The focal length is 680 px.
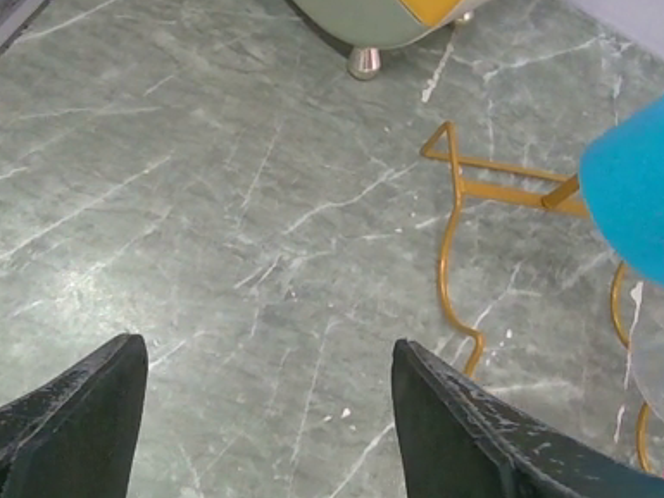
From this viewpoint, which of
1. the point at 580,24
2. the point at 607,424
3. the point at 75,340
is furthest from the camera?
the point at 580,24

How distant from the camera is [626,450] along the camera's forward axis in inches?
19.17

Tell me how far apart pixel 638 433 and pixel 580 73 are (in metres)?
0.334

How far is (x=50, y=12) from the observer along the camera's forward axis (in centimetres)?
46.6

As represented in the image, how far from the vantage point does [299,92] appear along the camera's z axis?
1.693ft

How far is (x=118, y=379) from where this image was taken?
127 millimetres

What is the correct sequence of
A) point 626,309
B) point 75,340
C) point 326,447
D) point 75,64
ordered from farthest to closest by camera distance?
1. point 626,309
2. point 75,64
3. point 326,447
4. point 75,340

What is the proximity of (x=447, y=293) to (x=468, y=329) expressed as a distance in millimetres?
29

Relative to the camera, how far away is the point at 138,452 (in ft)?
1.196

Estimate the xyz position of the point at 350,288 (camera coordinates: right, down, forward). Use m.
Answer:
(0.012, 0.027, 0.460)

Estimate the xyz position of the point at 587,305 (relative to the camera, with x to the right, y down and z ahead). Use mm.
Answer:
(194, 44, 530)

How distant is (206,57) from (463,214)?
0.742 feet

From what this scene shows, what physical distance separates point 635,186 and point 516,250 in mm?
243

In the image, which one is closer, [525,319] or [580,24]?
[525,319]

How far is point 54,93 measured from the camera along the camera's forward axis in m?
0.439

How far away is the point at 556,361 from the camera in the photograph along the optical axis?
497mm

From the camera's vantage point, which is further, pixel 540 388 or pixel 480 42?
pixel 480 42

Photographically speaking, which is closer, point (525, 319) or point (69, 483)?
point (69, 483)

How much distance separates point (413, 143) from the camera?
1.758 feet

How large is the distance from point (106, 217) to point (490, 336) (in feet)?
0.905

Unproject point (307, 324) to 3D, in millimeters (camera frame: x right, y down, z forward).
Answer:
(-16, 49, 436)

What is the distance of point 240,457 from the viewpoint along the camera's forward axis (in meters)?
0.384

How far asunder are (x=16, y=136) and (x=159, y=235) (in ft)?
0.365
